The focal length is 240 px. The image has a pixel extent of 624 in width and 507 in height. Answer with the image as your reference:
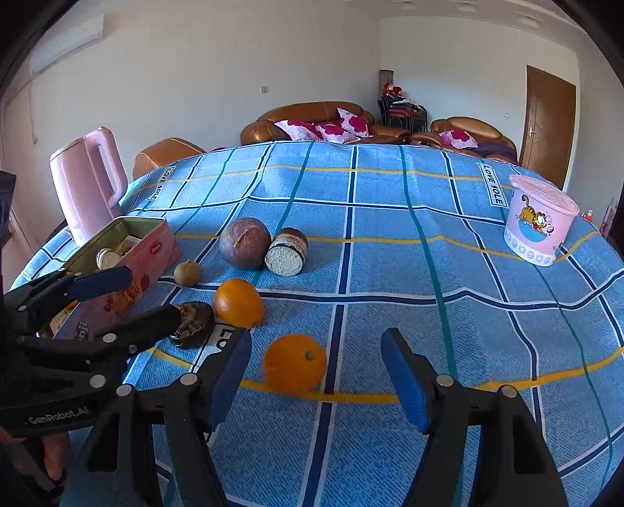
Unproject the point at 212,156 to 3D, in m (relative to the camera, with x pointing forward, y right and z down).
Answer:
(0.411, -0.204, -0.224)

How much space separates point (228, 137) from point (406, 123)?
2.588 m

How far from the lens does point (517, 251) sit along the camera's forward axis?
0.210 meters

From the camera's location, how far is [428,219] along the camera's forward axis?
0.839 feet

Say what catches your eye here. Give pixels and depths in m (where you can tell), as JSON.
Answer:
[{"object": "pink kettle", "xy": [87, 183]}, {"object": "orange", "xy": [295, 363], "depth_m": 0.113}, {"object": "pink cartoon cup", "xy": [540, 231]}]

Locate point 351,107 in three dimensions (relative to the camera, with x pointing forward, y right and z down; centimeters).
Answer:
(277.1, 50.7, -224.1)

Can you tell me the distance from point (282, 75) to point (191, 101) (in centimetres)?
115.7

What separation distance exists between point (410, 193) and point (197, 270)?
285mm

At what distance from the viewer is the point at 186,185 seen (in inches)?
15.08

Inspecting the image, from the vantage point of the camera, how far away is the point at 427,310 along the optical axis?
16.4 centimetres

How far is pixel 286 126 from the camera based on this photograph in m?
2.059

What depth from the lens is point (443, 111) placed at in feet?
9.354

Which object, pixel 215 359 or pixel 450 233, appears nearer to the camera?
pixel 215 359

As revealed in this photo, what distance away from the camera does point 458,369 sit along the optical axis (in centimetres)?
12.2

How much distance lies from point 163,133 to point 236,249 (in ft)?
7.699

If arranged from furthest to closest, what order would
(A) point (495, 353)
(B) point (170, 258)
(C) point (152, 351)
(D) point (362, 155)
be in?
1. (D) point (362, 155)
2. (B) point (170, 258)
3. (C) point (152, 351)
4. (A) point (495, 353)

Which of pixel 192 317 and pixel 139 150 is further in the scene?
pixel 139 150

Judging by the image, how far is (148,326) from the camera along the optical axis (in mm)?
100
